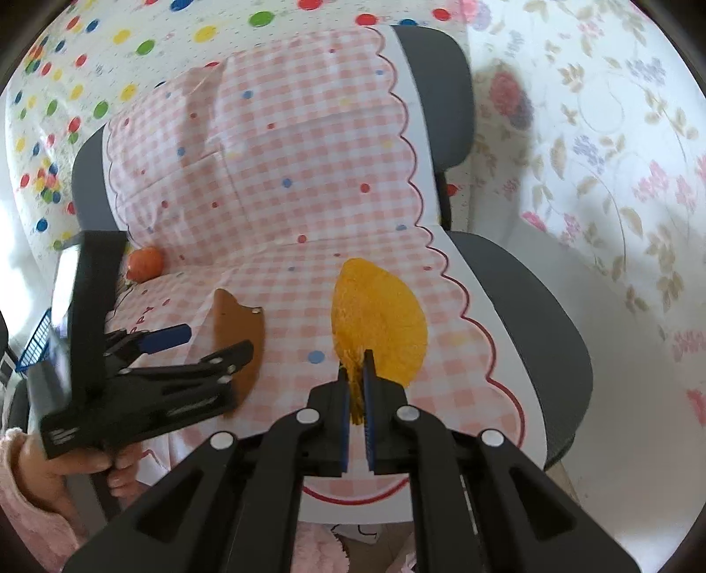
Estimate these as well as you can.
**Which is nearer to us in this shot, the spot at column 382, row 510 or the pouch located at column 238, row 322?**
the spot at column 382, row 510

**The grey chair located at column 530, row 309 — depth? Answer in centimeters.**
roughly 22.7 cm

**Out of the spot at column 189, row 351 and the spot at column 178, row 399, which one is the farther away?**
the spot at column 189, row 351

